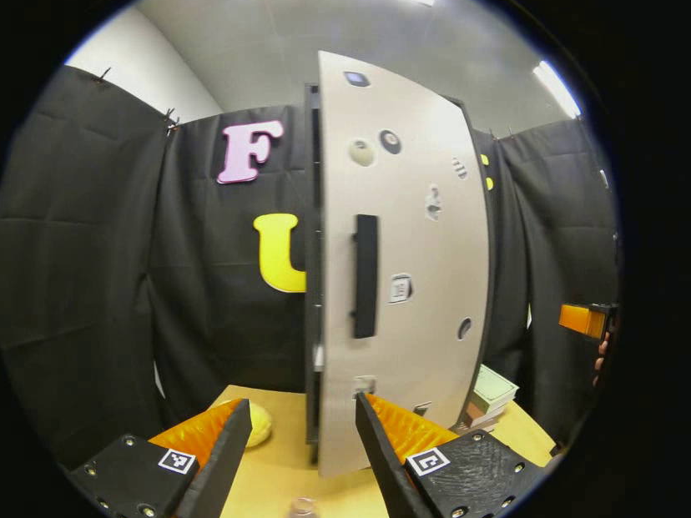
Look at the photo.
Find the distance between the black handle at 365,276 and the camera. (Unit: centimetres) About 37.7 centimetres
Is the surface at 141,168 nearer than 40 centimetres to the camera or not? No
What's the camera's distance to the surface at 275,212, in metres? About 0.972 metres
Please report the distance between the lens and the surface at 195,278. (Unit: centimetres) About 95.5 centimetres
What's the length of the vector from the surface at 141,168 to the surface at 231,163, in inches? About 19.2 inches
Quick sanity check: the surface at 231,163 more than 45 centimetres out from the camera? Yes
